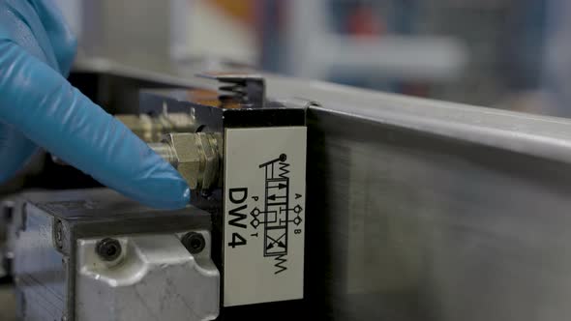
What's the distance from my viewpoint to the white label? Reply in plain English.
The picture puts the white label at a depth of 47.0 cm.
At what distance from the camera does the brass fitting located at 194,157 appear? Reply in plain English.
The brass fitting located at 194,157 lies at roughly 47.4 cm from the camera.
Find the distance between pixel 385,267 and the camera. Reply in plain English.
Pixel 385,267 appears at a camera distance of 46.1 cm.
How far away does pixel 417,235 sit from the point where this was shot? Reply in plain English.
The range from the camera to pixel 417,235 is 44.5 cm.
